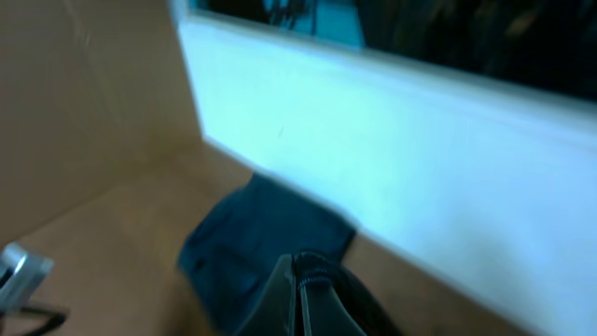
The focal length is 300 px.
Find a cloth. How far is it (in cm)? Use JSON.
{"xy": [264, 223], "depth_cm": 63.9}
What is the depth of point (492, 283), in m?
0.53
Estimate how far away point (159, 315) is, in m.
0.56
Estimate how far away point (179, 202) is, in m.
0.78
